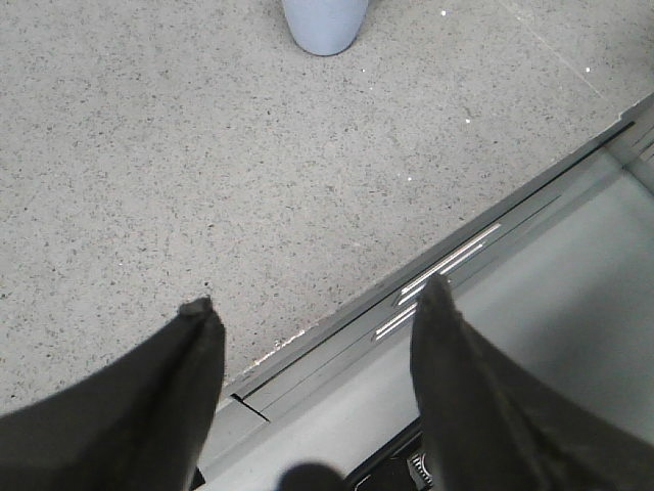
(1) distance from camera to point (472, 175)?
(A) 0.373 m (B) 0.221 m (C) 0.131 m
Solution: (A)
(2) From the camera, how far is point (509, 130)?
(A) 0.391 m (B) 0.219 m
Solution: (A)
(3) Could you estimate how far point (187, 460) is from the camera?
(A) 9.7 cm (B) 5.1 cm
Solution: (A)
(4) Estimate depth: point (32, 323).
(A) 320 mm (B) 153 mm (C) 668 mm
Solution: (A)
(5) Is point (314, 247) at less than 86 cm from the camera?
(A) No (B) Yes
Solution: (B)
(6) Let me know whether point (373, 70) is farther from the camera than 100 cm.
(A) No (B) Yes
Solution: (A)
